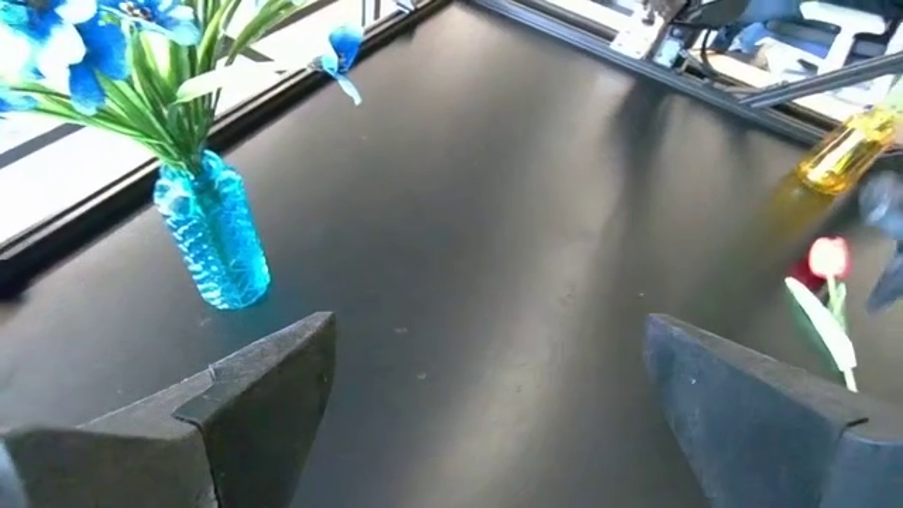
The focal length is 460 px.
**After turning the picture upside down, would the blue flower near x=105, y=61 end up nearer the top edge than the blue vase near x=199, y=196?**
No

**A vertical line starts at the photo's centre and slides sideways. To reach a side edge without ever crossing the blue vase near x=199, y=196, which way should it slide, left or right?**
Right

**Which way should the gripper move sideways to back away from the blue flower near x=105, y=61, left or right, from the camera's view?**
Right

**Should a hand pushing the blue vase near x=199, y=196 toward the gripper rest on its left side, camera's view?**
Yes

